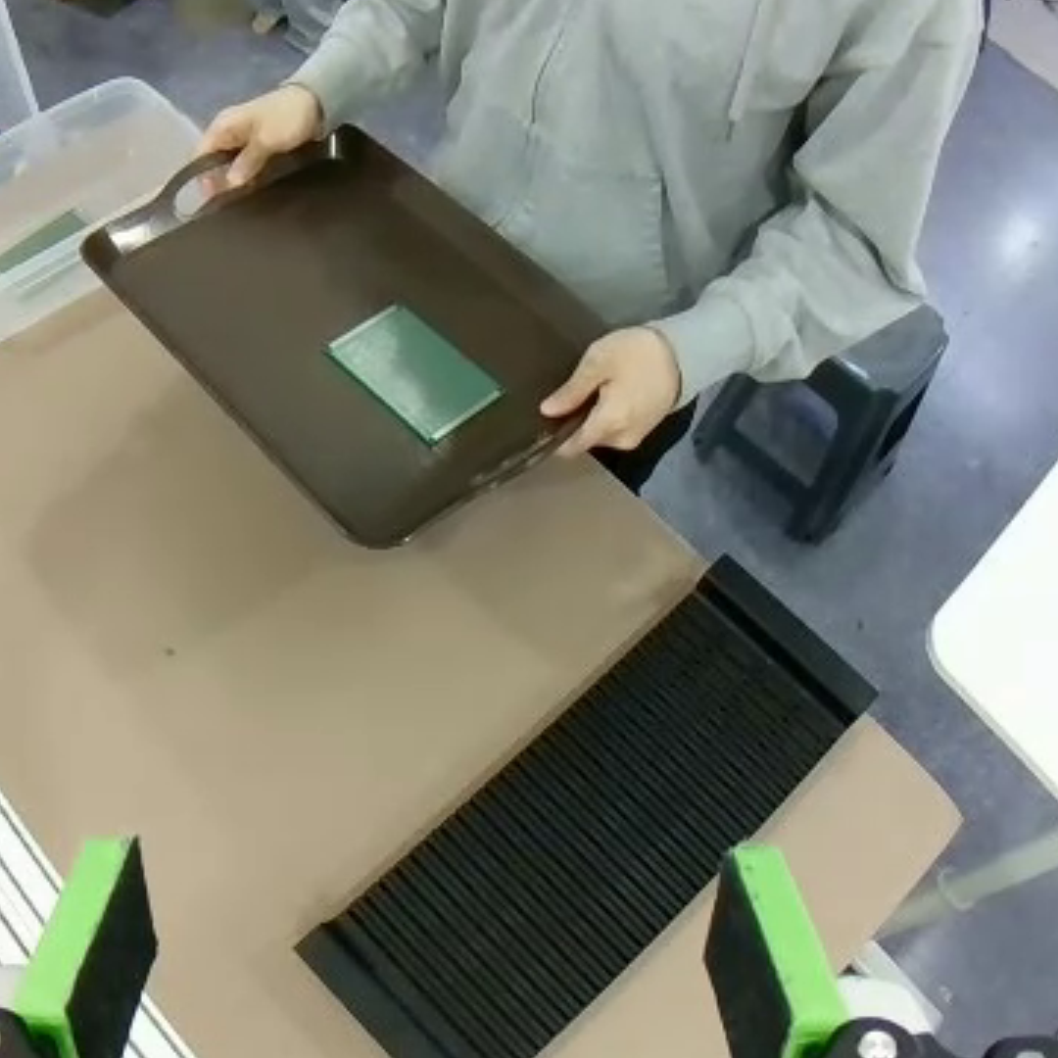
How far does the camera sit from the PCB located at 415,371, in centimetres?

78.7

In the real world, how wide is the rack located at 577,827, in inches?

7.0

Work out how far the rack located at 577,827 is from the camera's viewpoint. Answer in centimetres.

79.1

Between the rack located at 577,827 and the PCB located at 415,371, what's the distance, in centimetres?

37.0

